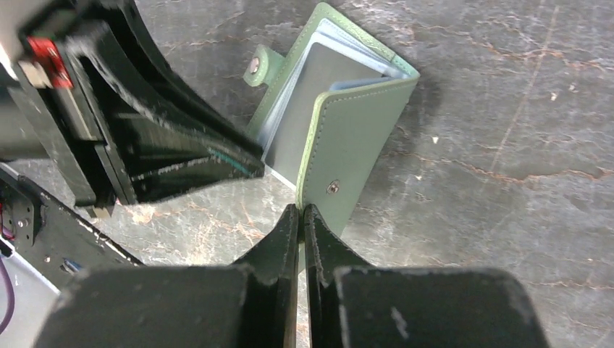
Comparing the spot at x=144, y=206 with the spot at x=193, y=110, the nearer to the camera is the spot at x=193, y=110.
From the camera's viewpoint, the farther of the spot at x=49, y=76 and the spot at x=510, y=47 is the spot at x=510, y=47.
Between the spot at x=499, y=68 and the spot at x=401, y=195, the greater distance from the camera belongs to the spot at x=401, y=195.
